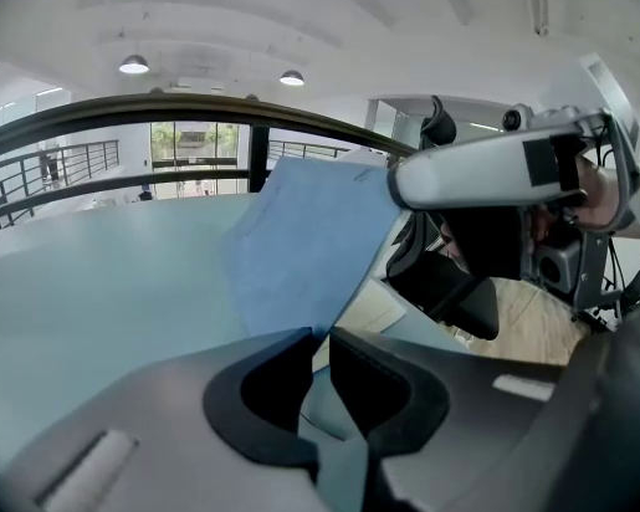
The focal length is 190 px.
**Question:** Say the depth of the spot at (219,282). In m, please. Answer in JSON.
**Answer:** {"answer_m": 0.17}

**Question:** Let me know the depth of the spot at (452,80). In m, please. Answer in JSON.
**Answer:** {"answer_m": 1.91}

**Question:** camera to the spot at (235,203) distance pls
In m, please. Answer in JSON.
**Answer:** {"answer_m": 0.40}

**Question:** how far behind the spot at (249,203), depth-wise, is the spot at (395,70)? In m, please. Answer in JSON.
**Answer:** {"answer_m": 2.01}

**Question:** Say the depth of the spot at (471,92). In m, please. Answer in JSON.
**Answer:** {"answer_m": 1.82}

**Question:** Using depth, how far is the spot at (249,203) from the spot at (471,92)? In m, please. Answer in JSON.
**Answer:** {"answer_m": 3.86}

**Question:** Can you measure the spot at (452,80) to the spot at (395,70)? In m, please. Answer in JSON.
**Answer:** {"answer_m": 1.13}

